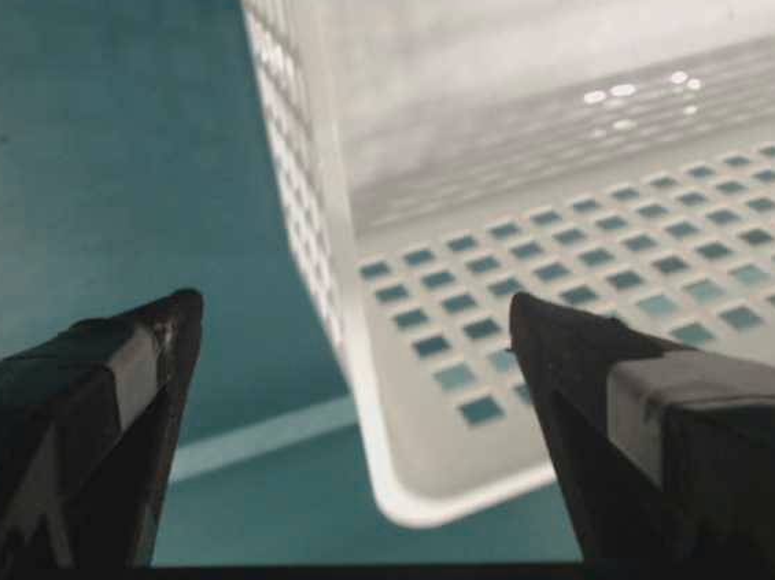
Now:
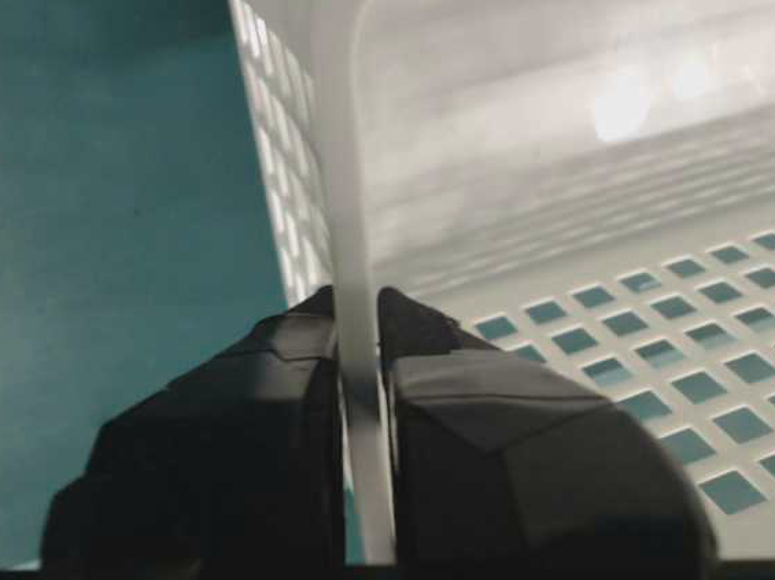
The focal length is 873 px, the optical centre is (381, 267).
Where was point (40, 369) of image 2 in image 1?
[59, 278]
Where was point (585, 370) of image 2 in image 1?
[536, 275]
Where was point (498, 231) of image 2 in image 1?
[464, 162]
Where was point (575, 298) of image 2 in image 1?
[531, 218]
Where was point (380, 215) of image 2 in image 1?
[358, 145]
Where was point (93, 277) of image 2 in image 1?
[106, 196]
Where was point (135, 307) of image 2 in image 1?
[142, 224]
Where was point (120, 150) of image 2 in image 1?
[129, 82]
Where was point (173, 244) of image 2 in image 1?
[176, 168]
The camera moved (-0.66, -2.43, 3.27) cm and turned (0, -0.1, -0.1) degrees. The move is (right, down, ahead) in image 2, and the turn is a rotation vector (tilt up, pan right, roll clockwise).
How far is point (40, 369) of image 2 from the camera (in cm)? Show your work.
Match in image 1: (59, 278)
Lens distortion: small
Without the rotation = (59, 278) rotated by (0, 0.1, 0.1) degrees = (61, 277)
Disparity in y = 277 − 369 = -92 px
Pixels from centre = 277 − 267 = 10 px
Depth = (focal length × move down − pixels from centre × move ahead) / disparity = (873 × (-2.43) − 10 × 3.27) / (-92) = (-2121.39 − 32.7) / (-92) = -2154.09 / (-92) = 23.4 cm
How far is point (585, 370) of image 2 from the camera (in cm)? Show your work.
Match in image 1: (536, 275)
Lens distortion: small
Without the rotation = (536, 275) rotated by (0, 0.1, 0.1) degrees = (538, 275)
Disparity in y = 275 − 370 = -95 px
Pixels from centre = 275 − 267 = 8 px
Depth = (focal length × move down − pixels from centre × move ahead) / disparity = (873 × (-2.43) − 8 × 3.27) / (-95) = (-2121.39 − 26.16) / (-95) = -2147.55 / (-95) = 22.6 cm
